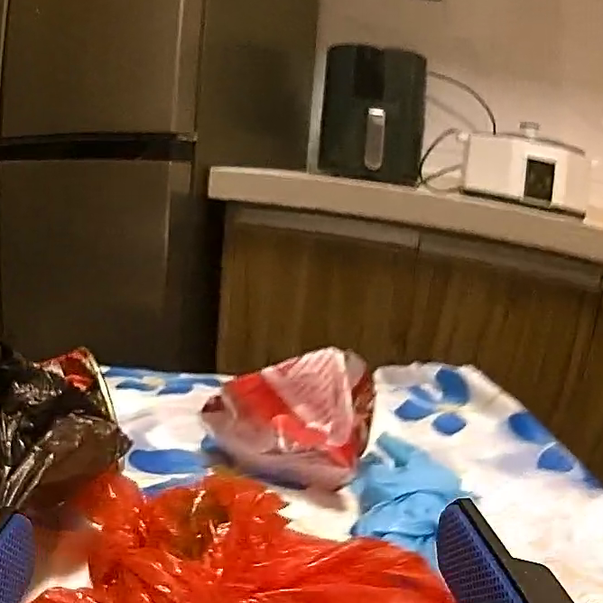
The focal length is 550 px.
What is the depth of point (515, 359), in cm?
77.3
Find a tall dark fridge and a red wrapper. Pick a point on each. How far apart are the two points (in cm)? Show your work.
Tall dark fridge: at (115, 4), depth: about 69.7 cm
Red wrapper: at (295, 423), depth: about 28.4 cm
Gap across the image: about 62.4 cm
Depth gap = 69.7 - 28.4 = 41.3 cm
Total distance = sqrt(gap across the image^2 + depth gap^2) = sqrt(62.4^2 + 41.3^2) = 74.8 cm
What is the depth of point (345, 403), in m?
0.29
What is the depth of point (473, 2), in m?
1.05
